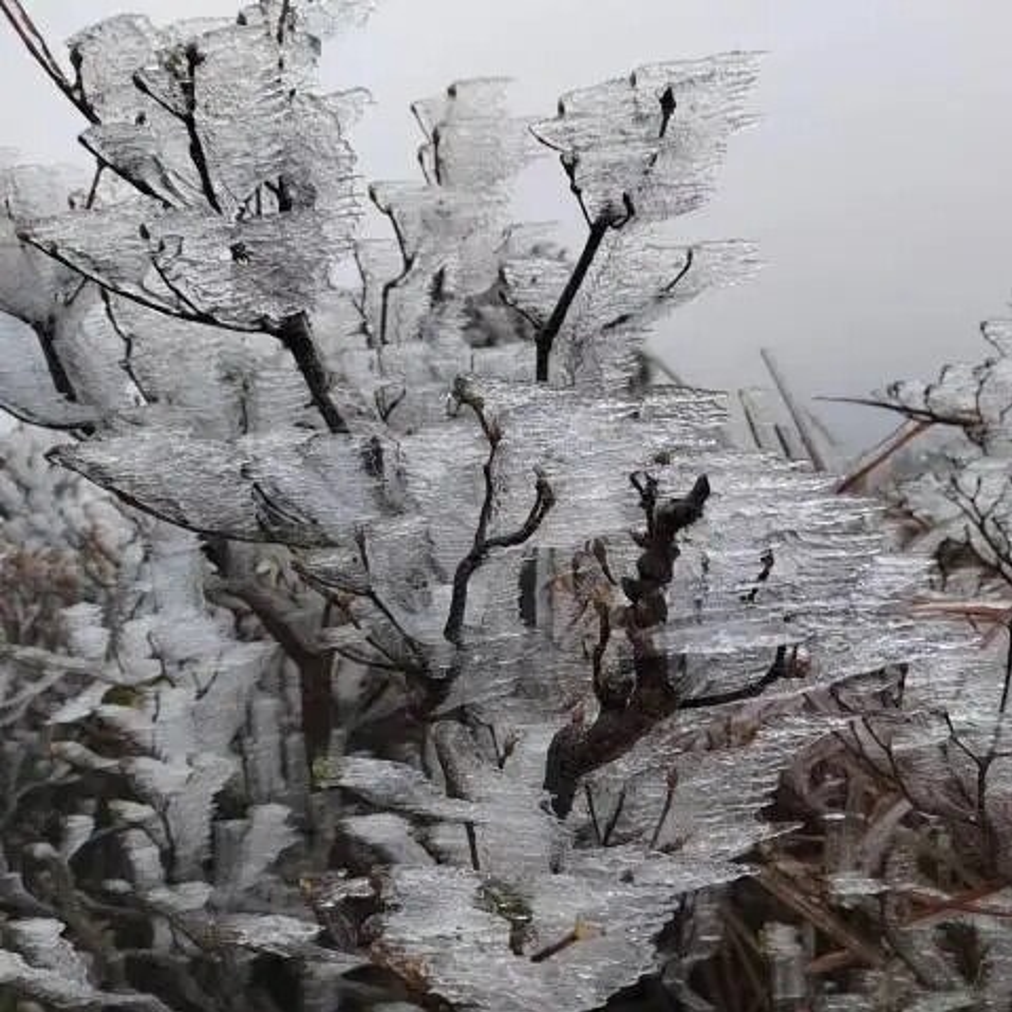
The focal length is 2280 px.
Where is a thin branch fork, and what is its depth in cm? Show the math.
Pixel: (486, 516)
Endpoints: (459, 645), (482, 400)
Size in pixels = sqrt((482 - 459)^2 + (645 - 400)^2) = 246 px
Physical size: about 14.1 cm
Depth = focal length * physical size / size in pixels = 2280 * 14.1 / 246 = 130.7 cm
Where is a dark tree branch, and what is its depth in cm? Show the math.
Pixel: (647, 658)
Endpoints: (567, 814), (702, 476)
Size in pixels = sqrt((702 - 567)^2 + (814 - 476)^2) = 364 px
Physical size: about 19.8 cm
Depth = focal length * physical size / size in pixels = 2280 * 19.8 / 364 = 124.0 cm
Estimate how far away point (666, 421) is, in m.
1.346
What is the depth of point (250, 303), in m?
1.305
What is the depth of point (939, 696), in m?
1.427
